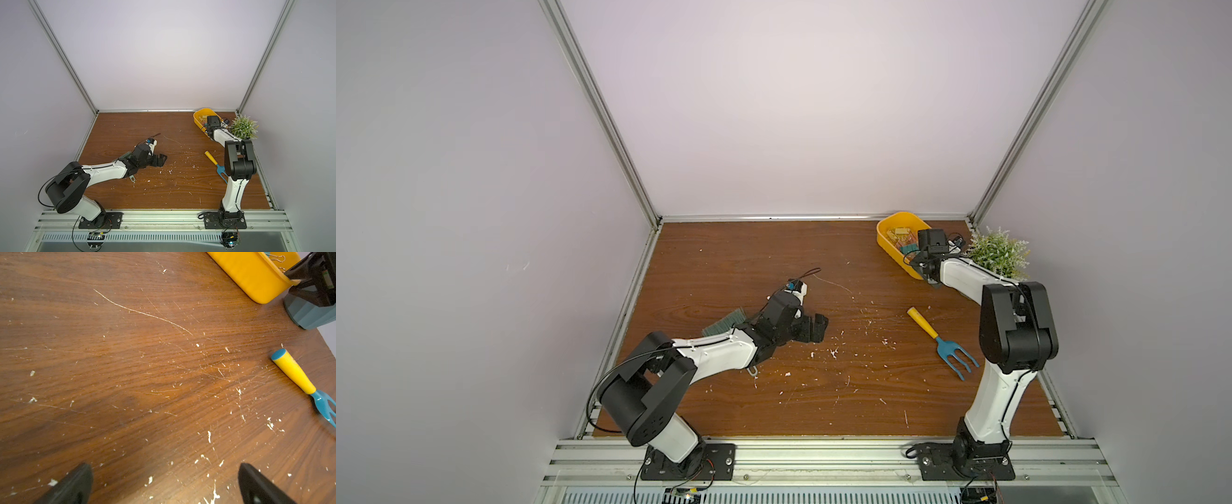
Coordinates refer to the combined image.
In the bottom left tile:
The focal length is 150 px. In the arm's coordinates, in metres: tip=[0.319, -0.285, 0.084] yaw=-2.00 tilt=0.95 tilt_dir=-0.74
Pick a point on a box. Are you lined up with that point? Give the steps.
Box: pixel (241, 267)
Where the gripper would land, going straight down: (137, 460)
Gap right in the picture ≈ 0.183 m
Gap up in the picture ≈ 0.323 m
Picture right, in the arm's axes = (cos(yaw), sin(yaw)) = (cos(-2.00), sin(-2.00)) = (-0.416, -0.909)
Picture up, in the arm's axes = (-sin(yaw), cos(yaw)) = (0.909, -0.416)
Move = gap right * picture right + gap up * picture up = 0.183 * (-0.416, -0.909) + 0.323 * (0.909, -0.416) = (0.217, -0.301) m
New position = tip + move = (0.319, -0.285) + (0.217, -0.301) = (0.536, -0.586) m
Distance to move = sqrt(0.217^2 + (-0.301)^2) = 0.371 m
Lined up (within 0.02 m)? 0.371 >= 0.02, so no
